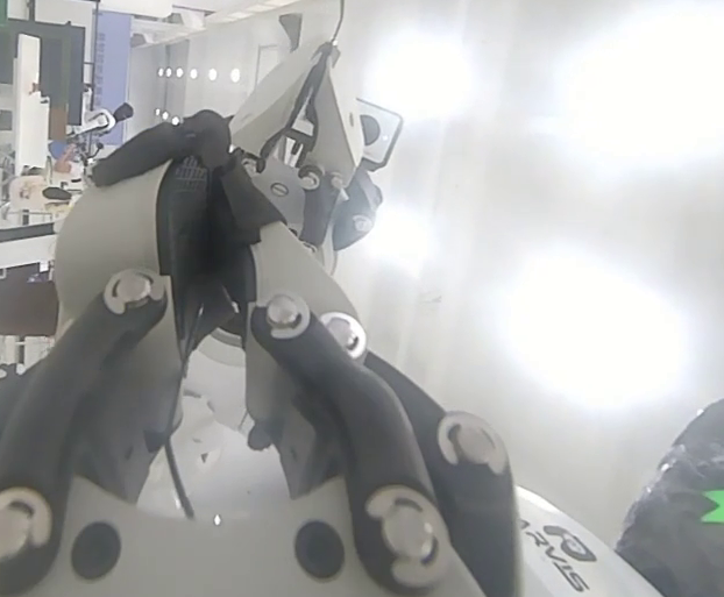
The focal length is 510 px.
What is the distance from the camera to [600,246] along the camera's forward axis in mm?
4149

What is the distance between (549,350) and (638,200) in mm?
1269

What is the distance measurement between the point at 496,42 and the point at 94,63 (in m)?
4.09

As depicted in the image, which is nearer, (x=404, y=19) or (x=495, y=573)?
(x=495, y=573)

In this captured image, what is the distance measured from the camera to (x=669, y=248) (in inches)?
154.56

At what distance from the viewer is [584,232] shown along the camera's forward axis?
417.8cm

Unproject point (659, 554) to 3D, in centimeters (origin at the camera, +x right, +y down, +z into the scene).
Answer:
(24.7, 21.2, 62.3)

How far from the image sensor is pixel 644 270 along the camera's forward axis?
404.0 cm

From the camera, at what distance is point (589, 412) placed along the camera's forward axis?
4514 millimetres

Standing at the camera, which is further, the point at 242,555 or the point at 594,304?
the point at 594,304

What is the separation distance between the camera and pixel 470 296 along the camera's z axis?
488.2 centimetres

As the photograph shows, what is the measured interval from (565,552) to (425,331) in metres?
4.80

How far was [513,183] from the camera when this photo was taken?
4.37m

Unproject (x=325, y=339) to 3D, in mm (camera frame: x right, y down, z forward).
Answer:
(-7, 6, 92)

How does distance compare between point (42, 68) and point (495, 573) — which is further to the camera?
point (42, 68)

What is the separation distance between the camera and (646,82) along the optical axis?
12.130 ft

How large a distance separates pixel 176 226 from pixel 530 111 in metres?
4.48

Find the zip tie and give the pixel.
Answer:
(339, 0)
